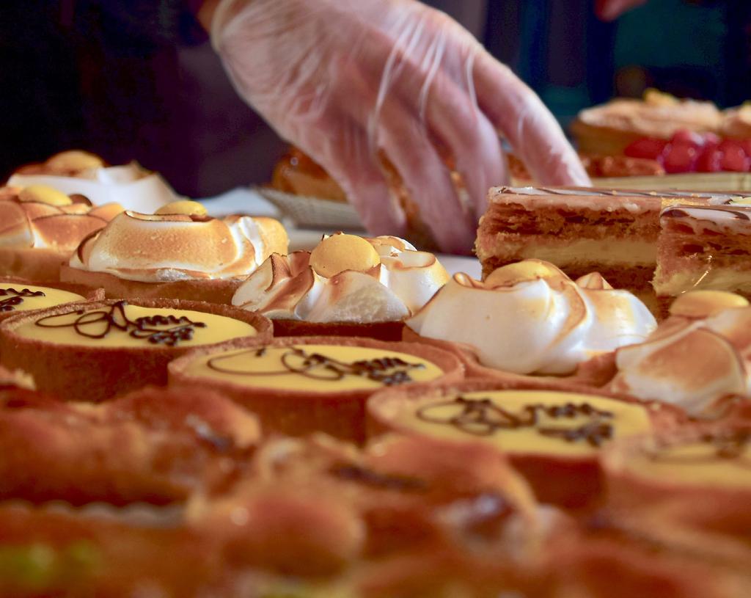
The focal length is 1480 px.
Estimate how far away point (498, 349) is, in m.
0.46
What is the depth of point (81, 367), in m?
0.44
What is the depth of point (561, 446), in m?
0.37
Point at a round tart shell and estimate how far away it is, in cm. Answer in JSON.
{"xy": [535, 467], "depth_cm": 36.6}
